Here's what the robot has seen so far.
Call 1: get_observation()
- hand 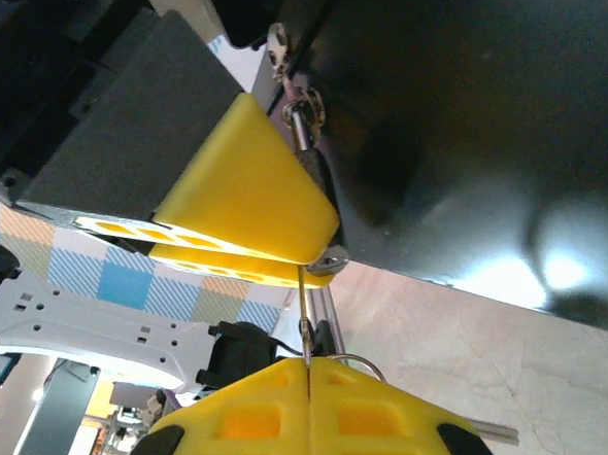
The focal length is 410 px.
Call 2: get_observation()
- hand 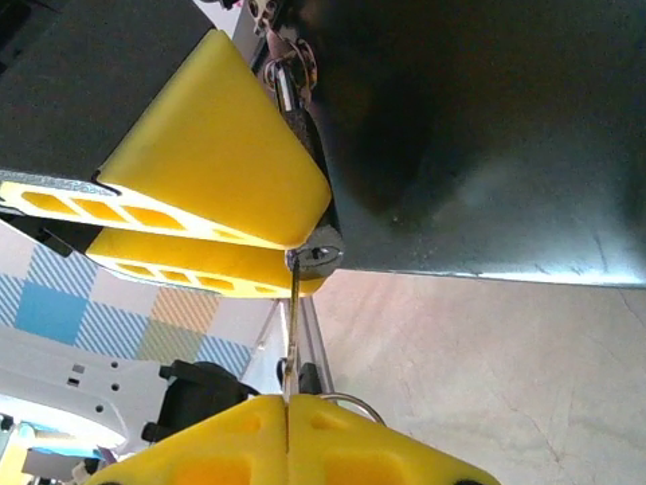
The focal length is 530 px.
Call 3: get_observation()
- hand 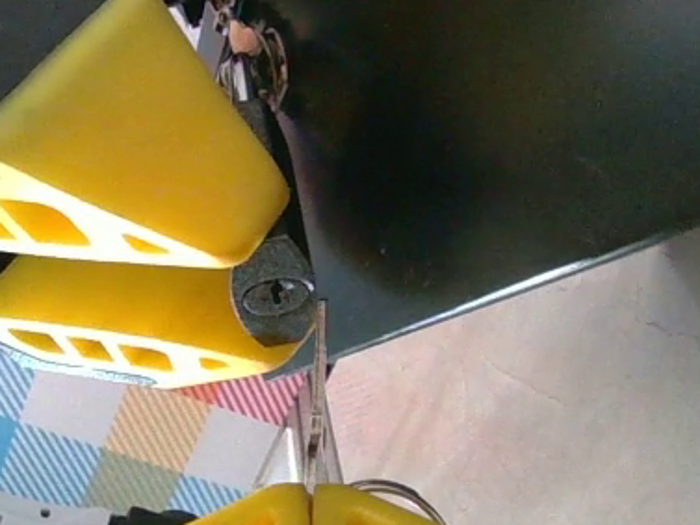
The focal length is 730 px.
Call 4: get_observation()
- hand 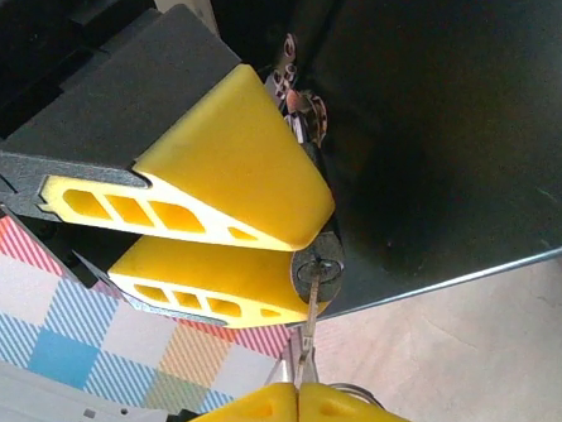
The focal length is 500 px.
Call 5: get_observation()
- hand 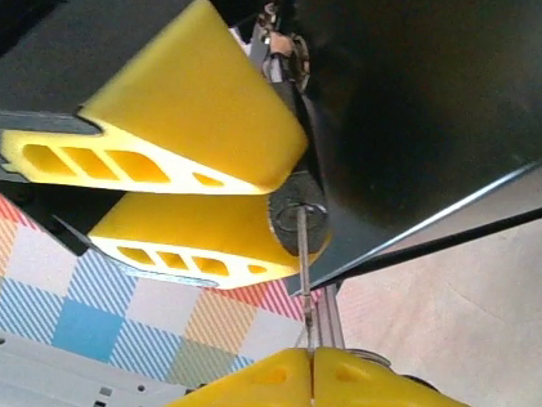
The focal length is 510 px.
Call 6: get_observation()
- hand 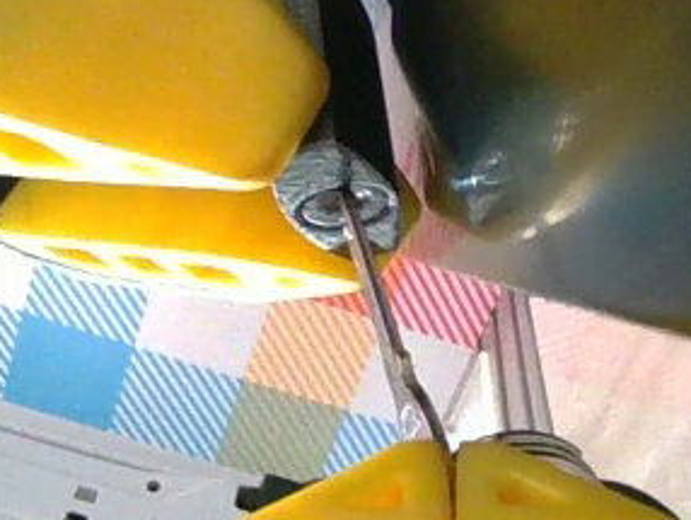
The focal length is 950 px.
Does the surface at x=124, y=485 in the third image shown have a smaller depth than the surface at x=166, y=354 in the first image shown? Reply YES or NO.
NO
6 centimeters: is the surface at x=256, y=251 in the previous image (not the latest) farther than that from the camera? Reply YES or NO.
YES
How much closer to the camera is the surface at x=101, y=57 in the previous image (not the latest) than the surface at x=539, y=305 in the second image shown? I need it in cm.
18.3
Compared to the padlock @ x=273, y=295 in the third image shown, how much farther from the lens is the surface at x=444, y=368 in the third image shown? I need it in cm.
33.7
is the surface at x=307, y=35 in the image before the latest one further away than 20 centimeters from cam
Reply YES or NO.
NO
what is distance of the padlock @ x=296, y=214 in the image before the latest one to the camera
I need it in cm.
10.9
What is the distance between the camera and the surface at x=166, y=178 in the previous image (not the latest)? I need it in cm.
10.2
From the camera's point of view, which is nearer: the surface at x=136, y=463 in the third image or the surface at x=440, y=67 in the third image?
surface at x=440, y=67 in the third image
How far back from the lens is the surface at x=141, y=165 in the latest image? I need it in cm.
9.8
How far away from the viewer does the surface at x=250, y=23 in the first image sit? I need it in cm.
14.8
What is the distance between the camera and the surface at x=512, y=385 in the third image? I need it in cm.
36.8
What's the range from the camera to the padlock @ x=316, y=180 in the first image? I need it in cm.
10.3
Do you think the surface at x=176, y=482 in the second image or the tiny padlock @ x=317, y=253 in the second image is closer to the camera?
surface at x=176, y=482 in the second image
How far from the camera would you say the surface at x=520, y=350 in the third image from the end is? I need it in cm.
28.0
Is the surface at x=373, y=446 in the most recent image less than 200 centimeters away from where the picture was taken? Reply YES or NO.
YES
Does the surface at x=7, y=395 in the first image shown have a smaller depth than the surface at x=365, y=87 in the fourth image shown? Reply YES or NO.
NO
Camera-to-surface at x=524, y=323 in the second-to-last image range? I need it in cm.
28.3
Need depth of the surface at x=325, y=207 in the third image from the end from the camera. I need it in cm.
10.8
